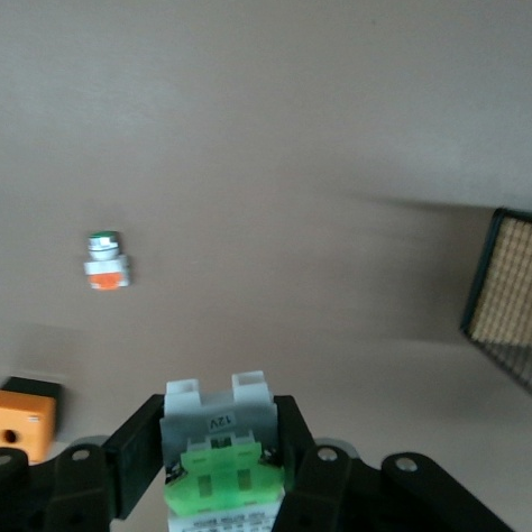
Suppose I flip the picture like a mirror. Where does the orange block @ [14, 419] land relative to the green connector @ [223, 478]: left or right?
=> right
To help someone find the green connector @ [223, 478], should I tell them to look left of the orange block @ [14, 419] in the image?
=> no
